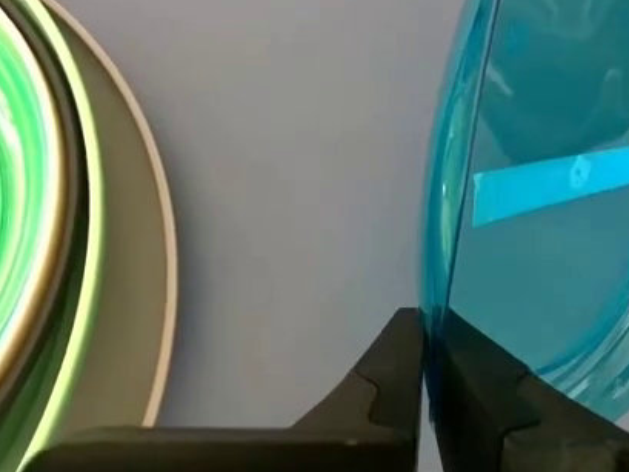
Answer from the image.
- What's the depth of point (396, 74) in this frame?
- 0.190m
- Taking 0.1m as the threshold, is point (296, 202) beyond it from the camera?
- yep
- In terms of depth, which comes first from the camera: point (40, 228) or point (386, 189)?
- point (40, 228)
- farther from camera: point (183, 277) or point (193, 39)?
- point (193, 39)
- What distance is point (489, 317) from the camera at?
- 0.153m
